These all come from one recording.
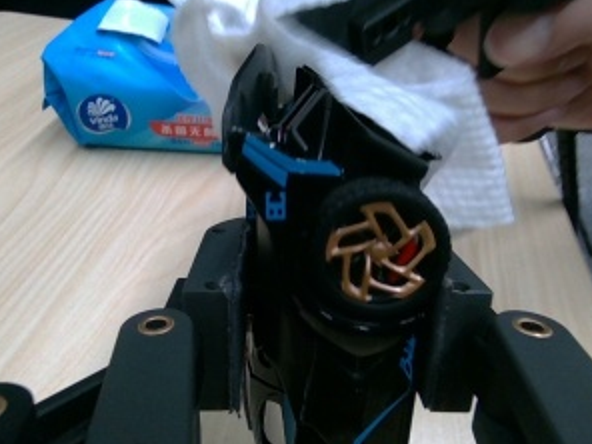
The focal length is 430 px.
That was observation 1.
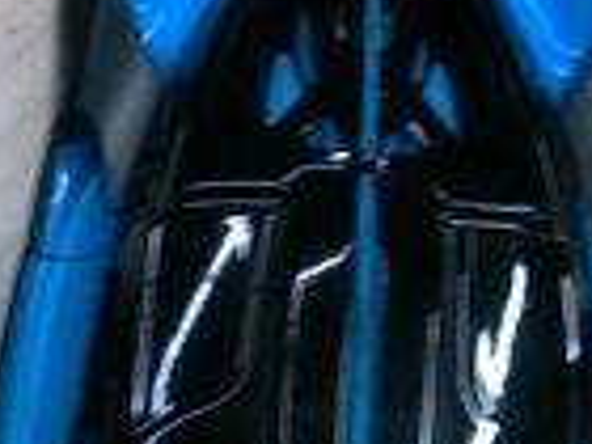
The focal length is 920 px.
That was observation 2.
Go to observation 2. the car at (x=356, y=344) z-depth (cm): 7.3
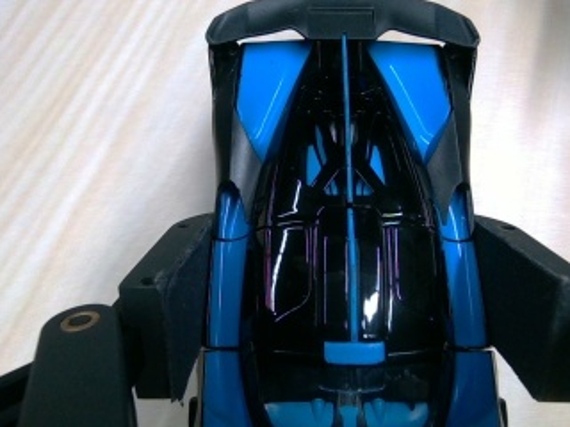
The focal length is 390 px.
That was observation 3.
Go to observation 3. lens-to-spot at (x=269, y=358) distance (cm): 7.6
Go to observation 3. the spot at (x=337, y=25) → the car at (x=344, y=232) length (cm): 4.7
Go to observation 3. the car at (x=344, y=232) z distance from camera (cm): 7.7
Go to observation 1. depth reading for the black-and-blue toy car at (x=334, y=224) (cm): 7.1
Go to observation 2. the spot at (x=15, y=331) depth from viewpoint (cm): 7.4
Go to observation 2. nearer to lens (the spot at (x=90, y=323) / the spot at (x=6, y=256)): spot at (x=90, y=323)
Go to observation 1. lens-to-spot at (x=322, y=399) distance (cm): 8.1
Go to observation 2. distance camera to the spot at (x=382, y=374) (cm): 7.4
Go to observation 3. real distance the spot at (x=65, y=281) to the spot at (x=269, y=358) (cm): 8.2
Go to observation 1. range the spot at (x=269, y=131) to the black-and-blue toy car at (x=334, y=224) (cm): 2.6
